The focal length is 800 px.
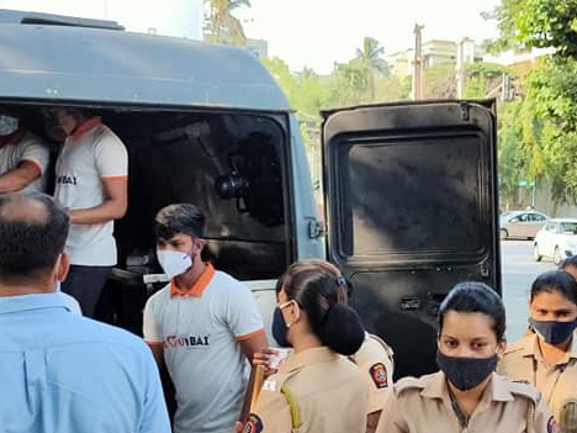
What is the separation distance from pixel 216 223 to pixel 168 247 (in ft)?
5.78

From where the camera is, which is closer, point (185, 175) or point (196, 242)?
point (196, 242)

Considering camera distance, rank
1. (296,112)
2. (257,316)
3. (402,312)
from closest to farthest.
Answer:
(257,316) → (296,112) → (402,312)

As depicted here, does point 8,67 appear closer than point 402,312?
Yes

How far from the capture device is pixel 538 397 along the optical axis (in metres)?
2.24

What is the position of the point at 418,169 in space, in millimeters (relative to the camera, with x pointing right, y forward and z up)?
(779, 4740, 278)

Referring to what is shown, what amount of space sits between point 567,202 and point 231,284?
34.2 meters

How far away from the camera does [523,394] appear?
2248mm

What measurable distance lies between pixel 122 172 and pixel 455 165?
1904 mm

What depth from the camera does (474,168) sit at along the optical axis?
4.64m

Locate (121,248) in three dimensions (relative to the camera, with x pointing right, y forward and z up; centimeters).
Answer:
(-106, 524, -21)

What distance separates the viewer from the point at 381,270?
4.77 m

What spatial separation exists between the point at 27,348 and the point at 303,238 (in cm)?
239

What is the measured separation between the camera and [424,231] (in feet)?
15.7

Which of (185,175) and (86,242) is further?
(185,175)

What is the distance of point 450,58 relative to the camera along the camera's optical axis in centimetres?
6360

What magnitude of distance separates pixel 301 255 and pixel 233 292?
2.31ft

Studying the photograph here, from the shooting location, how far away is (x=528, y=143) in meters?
27.1

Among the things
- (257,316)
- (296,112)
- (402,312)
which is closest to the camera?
(257,316)

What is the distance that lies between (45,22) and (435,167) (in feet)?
7.49

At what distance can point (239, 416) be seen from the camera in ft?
11.1

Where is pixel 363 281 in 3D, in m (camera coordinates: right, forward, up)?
(0.46, 4.82, -0.40)

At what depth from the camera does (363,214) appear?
486cm
